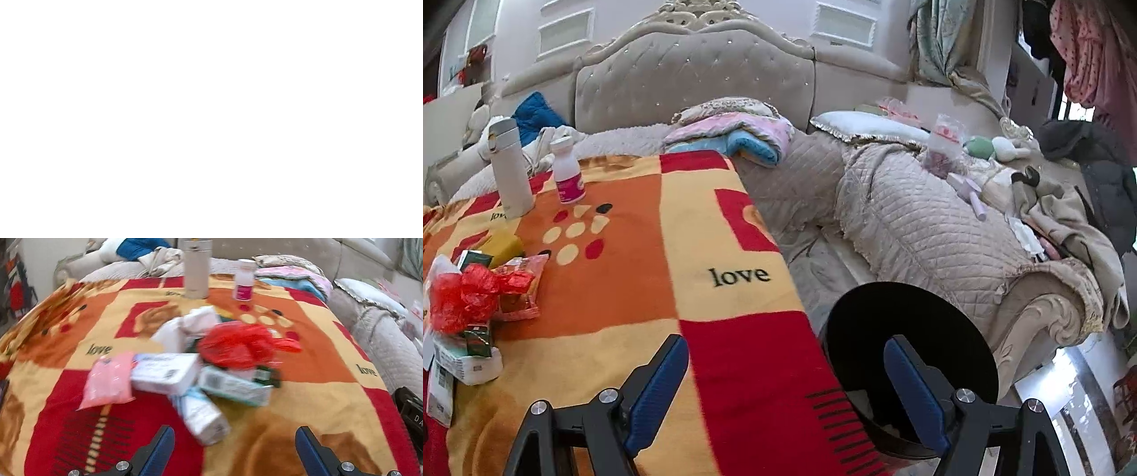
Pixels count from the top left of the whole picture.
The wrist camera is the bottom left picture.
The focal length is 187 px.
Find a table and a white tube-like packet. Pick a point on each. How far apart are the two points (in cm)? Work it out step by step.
Table: at (313, 378), depth ≈ 27.0 cm
White tube-like packet: at (204, 417), depth ≈ 15.7 cm
Difference across the image ≈ 15.2 cm
Depth difference = 27.0 - 15.7 = 11.3 cm
Straight-line distance = √(difference across the image² + depth difference²) = √(15.2² + 11.3²) = 18.9 cm
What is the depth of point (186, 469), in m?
0.16
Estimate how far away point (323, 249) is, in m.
1.21
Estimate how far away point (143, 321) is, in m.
0.33
